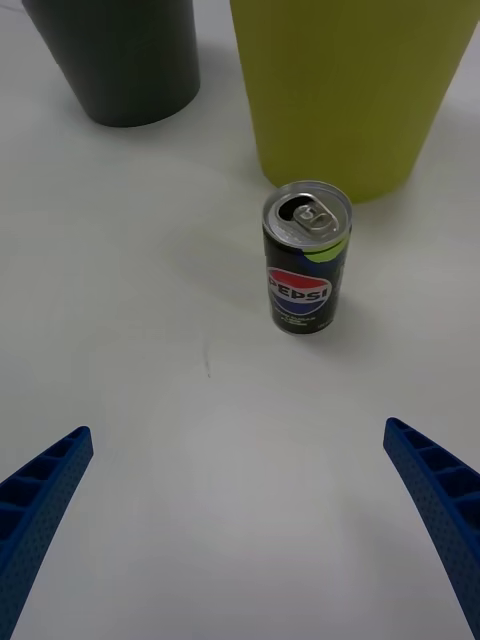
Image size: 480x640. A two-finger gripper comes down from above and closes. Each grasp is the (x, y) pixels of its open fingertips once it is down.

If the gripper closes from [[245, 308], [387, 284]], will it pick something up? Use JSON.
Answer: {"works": false, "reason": "slips"}

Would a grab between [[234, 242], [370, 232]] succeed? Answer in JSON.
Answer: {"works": true}

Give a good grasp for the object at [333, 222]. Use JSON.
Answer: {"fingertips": [[246, 243], [363, 250]]}

